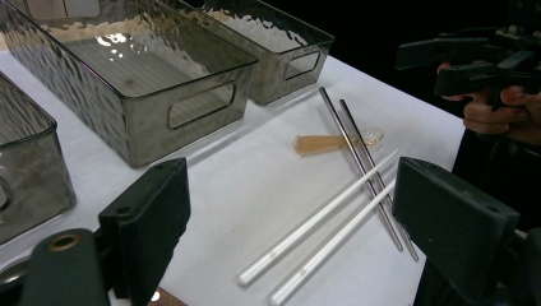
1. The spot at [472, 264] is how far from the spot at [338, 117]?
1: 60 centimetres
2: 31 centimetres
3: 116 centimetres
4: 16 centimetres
2
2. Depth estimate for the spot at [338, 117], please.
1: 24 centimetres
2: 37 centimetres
2
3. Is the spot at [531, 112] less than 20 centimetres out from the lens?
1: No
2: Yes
1
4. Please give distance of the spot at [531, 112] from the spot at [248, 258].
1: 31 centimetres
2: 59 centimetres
1
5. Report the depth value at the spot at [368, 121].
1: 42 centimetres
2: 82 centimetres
1
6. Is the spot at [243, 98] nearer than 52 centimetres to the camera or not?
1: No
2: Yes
2
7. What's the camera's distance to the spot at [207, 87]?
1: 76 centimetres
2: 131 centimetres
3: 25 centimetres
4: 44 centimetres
3
